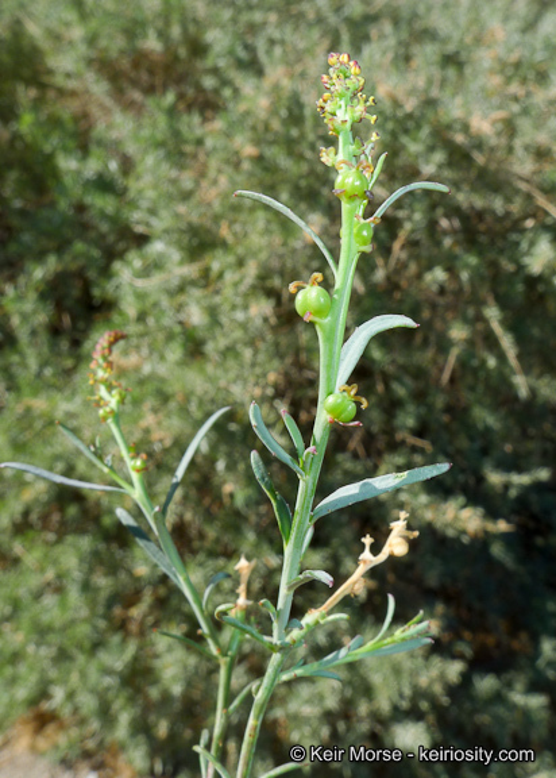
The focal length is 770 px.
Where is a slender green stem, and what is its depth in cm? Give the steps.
Pixel: (224, 693)
Edge pixels: (211, 777), (239, 611)
Span in pixels = √((239 − 211)² + (777 − 611)²) = 168 px
Physical span ≈ 2.3 cm
Distance from the camera = focal length × physical span / span in pixels = 770 × 2.3 / 168 = 10.5 cm
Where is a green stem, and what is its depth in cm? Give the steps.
Pixel: (313, 470)
Edge pixels: (248, 773), (351, 135)
Span in pixels = √((351 − 248)² + (773 − 135)²) = 646 px
Physical span ≈ 7.1 cm
Distance from the camera = focal length × physical span / span in pixels = 770 × 7.1 / 646 = 8.5 cm
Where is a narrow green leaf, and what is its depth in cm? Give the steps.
Pixel: (375, 488)
Edge pixels: (313, 511), (451, 465)
Span in pixels = √((451 − 313)² + (511 − 465)²) = 145 px
Physical span ≈ 1.6 cm
Distance from the camera = focal length × physical span / span in pixels = 770 × 1.6 / 145 = 8.5 cm
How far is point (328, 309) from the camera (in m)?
0.082
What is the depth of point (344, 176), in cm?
8.2
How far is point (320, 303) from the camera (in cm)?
8.0
